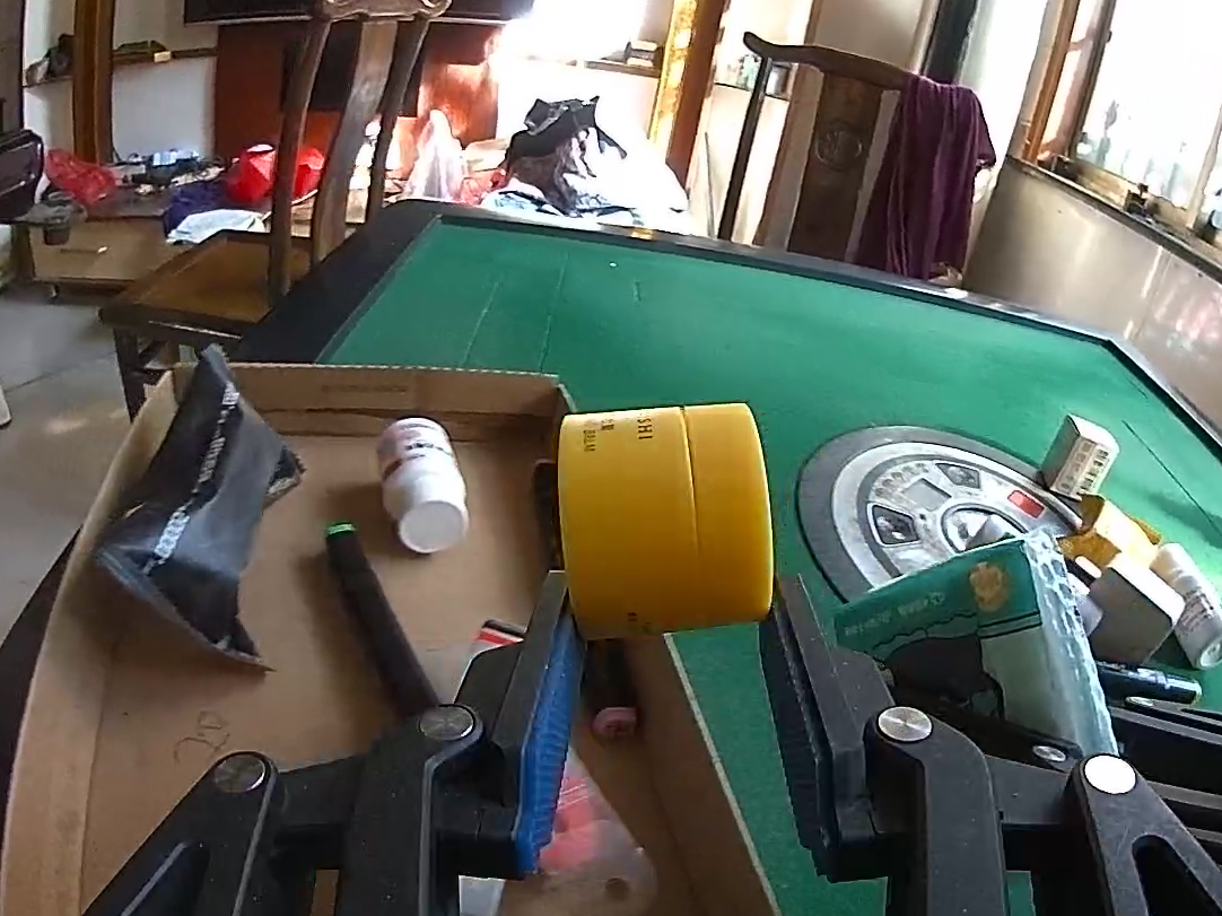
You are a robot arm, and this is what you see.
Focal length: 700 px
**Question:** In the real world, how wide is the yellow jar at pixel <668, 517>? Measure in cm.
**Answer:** 3.1

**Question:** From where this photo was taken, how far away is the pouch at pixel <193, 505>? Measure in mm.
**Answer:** 182

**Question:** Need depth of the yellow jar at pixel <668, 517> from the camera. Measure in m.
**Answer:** 0.100

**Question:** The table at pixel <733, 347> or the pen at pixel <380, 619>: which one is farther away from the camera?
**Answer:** table

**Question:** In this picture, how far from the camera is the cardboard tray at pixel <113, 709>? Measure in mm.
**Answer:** 161

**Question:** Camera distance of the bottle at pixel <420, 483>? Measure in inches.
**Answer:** 10.0

